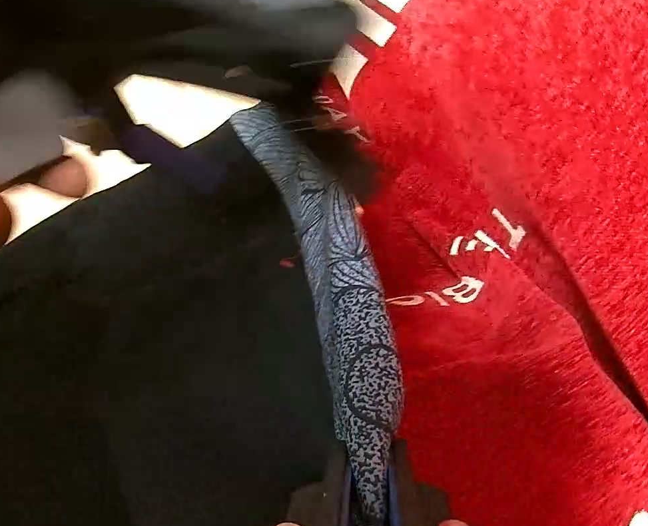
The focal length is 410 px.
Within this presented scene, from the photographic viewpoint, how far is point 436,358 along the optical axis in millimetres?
213

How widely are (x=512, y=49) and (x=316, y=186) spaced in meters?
0.16

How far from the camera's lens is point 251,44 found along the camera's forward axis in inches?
3.59

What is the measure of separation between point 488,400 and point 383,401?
0.09 metres

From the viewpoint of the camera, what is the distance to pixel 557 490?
0.499 feet

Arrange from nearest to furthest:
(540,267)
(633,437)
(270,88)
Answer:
(270,88), (633,437), (540,267)

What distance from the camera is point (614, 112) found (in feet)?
0.57

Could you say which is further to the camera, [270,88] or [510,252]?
[510,252]

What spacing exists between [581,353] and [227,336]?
0.621 feet

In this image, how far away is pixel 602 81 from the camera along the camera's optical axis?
0.18 m

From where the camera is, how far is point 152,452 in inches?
5.75

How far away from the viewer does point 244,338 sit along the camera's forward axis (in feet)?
0.65

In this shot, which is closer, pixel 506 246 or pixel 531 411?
pixel 531 411

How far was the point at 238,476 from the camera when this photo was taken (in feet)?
0.47

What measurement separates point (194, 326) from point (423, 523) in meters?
0.16

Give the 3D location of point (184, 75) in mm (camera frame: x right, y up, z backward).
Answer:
(-42, 58, -109)

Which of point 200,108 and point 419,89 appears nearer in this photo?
point 419,89

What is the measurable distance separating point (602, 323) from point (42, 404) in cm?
29.7

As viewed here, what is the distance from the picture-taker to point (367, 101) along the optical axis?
34.3cm

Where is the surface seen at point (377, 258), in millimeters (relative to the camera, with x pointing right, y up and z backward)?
(39, 4, -299)

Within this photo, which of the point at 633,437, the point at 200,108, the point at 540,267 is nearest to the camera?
the point at 633,437

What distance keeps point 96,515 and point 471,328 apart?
0.725ft

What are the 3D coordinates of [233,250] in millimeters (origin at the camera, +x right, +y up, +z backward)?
(-54, 8, -240)
